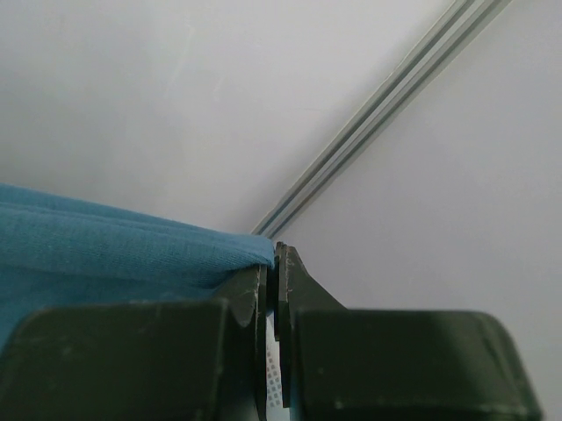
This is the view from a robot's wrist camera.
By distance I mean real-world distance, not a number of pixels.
A straight line from the spot at pixel <140, 266> to the spot at pixel <328, 141> would be 42.5 cm long.
The spot at pixel <347, 43> lies at roughly 37.6 cm from the camera.
The range from the camera to the spot at pixel <140, 266> is 10.8 cm.
